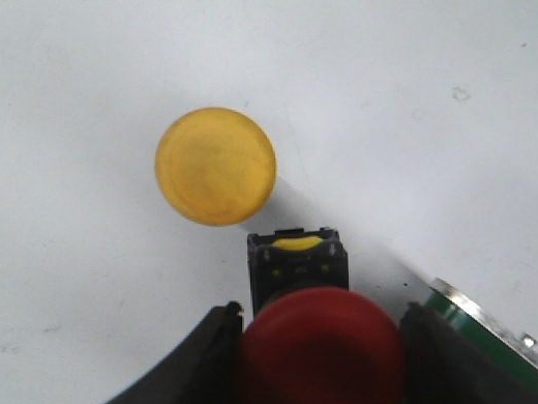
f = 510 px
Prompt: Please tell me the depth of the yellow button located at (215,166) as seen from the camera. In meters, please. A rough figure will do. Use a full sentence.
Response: From where the picture was taken, the yellow button located at (215,166) is about 0.16 m away.

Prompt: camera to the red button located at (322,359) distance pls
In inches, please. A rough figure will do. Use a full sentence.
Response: The distance between the lens and the red button located at (322,359) is 4 in.

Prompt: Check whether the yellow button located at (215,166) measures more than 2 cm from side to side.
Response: yes

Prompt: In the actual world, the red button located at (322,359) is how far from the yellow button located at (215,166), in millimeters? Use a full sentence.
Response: The distance separating the red button located at (322,359) and the yellow button located at (215,166) is roughly 81 mm.

